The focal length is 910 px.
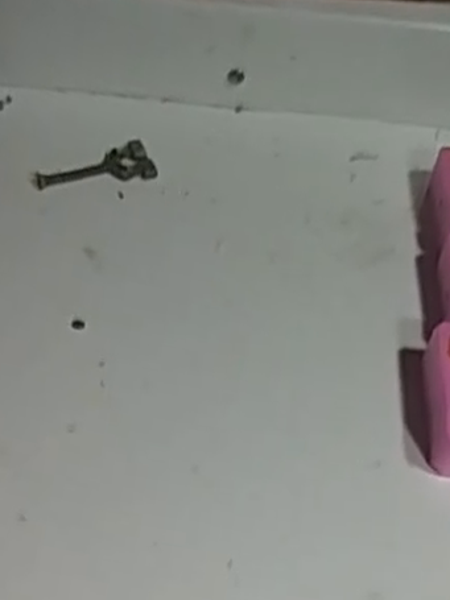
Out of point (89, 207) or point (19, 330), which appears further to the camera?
point (89, 207)

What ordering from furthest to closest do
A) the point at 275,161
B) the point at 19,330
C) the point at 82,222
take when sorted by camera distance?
the point at 275,161 → the point at 82,222 → the point at 19,330

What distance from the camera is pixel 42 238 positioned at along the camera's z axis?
1.065 ft

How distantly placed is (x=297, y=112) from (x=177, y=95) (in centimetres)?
5.0

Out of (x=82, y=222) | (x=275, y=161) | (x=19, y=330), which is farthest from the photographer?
(x=275, y=161)

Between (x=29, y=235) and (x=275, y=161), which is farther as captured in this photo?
(x=275, y=161)

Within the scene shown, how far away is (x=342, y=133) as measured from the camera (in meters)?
0.380

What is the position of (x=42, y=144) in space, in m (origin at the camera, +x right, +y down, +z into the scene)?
(-0.072, -0.061, 0.364)

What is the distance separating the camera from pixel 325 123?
0.382 m

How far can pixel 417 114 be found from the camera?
381 mm

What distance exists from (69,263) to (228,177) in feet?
0.239

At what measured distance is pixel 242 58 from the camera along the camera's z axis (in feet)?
1.201

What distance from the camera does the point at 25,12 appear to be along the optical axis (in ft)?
1.174

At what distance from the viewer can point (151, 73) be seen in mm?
374

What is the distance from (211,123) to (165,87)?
0.023m

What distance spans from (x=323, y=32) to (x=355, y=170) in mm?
53

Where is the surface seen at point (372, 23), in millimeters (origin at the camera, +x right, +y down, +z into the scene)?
(56, -105, 358)

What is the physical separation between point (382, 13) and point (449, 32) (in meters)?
0.026

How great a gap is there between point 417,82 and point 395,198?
5.2 cm

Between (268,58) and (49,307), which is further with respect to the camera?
(268,58)

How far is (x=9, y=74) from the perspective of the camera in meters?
0.374

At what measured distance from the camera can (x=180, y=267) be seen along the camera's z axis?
319 mm

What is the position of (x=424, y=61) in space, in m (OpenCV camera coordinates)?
(0.077, -0.092, 0.365)
